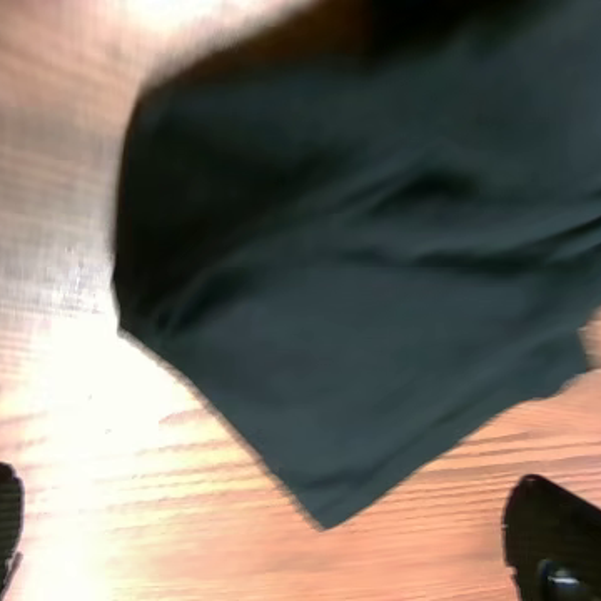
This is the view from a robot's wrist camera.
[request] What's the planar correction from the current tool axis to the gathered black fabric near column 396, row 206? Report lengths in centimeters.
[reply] You'd move 4.4 centimeters to the right and 2.1 centimeters up.
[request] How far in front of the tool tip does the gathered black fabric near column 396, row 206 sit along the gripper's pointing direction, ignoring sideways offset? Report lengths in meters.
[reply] 0.106 meters along the approach axis.
